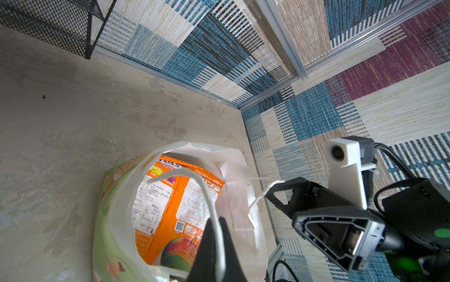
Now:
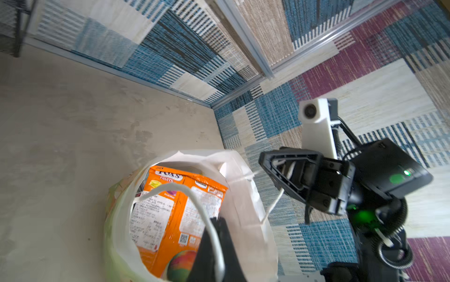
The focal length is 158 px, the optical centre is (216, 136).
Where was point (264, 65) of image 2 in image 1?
[298, 64]
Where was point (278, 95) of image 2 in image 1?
[311, 96]
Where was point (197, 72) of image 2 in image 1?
[229, 73]
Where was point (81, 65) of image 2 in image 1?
[130, 67]
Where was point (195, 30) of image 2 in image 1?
[231, 31]
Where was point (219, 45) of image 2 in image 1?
[252, 45]
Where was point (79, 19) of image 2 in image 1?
[131, 26]
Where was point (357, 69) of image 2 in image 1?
[409, 67]
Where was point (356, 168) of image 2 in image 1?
moved
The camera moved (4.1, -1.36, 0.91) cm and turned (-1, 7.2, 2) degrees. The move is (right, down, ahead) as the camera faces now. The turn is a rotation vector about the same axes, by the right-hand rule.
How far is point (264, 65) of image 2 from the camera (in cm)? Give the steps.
Same point in image 1: (298, 64)
Lens distortion: small, but non-square pixels can throw off triangulation
Depth ≈ 66.9 cm
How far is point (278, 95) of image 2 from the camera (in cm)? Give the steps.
Same point in image 1: (311, 96)
Lens distortion: small
With the camera's turn undone = (311, 96) rotated by (1, -7.2, -2) degrees = (285, 93)
Shift in x = 285 − 278 = 7 px, too small to triangulate
Depth ≈ 81.5 cm
